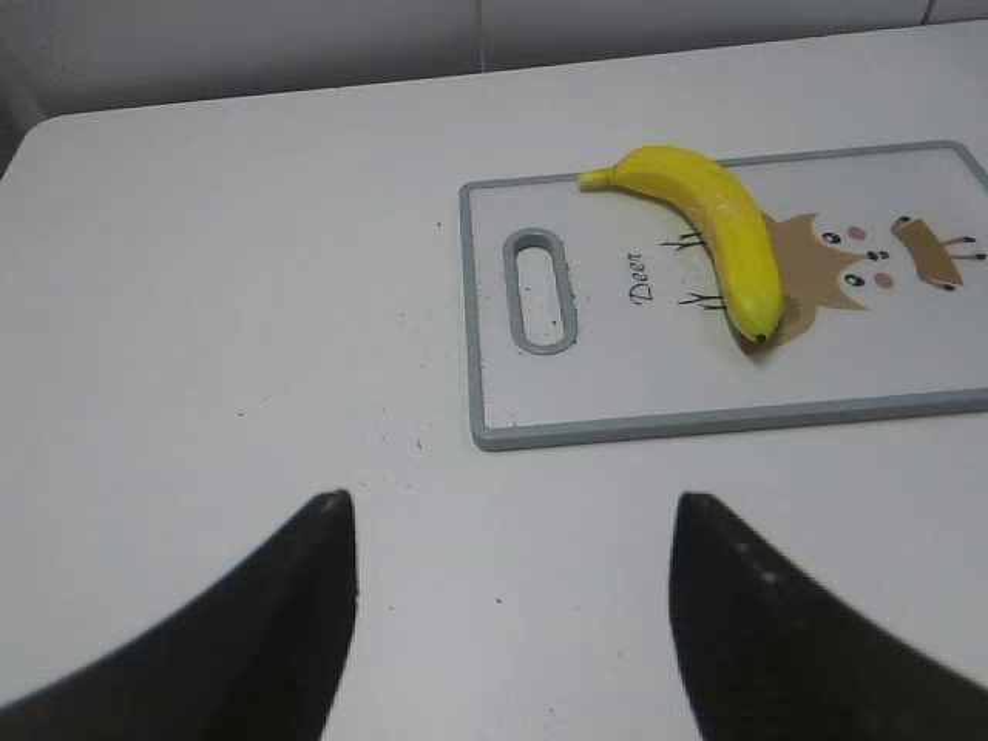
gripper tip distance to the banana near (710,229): 15.4 inches
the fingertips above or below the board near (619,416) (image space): below
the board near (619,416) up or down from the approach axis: down
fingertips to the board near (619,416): 11.7 inches
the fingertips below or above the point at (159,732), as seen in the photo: above
